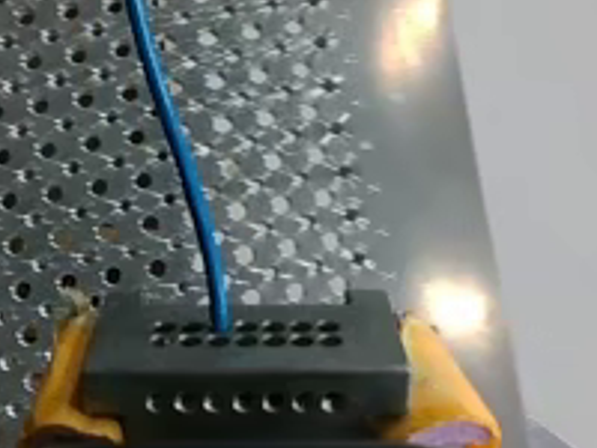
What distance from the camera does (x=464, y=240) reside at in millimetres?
414

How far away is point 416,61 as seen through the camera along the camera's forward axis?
0.42 meters

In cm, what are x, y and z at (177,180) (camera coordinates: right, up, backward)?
(-5.4, 1.9, -39.7)

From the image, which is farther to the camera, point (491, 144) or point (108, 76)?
point (491, 144)

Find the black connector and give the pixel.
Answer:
(297, 371)

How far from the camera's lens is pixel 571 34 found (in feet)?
1.42

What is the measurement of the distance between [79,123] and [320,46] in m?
0.12

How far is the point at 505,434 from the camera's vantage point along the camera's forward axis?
1.344 feet

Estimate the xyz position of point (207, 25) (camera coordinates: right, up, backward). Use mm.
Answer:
(-41, 90, -404)

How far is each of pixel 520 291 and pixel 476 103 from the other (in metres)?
0.09

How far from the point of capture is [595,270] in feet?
1.42

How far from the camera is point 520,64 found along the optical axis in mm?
429

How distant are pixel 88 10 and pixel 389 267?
17.8cm

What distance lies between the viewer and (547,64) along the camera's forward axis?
43.1 cm

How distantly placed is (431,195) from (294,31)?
0.10 metres

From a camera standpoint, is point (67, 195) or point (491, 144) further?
point (491, 144)

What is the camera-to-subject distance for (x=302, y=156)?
15.98 inches
